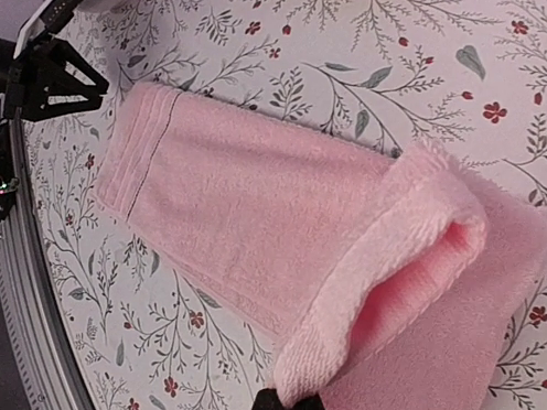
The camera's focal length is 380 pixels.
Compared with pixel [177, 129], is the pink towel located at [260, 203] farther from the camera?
No.

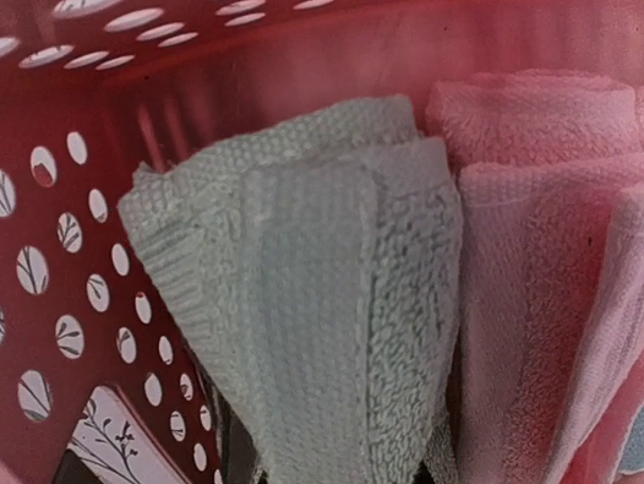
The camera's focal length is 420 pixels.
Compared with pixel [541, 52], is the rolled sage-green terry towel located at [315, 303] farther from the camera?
No.

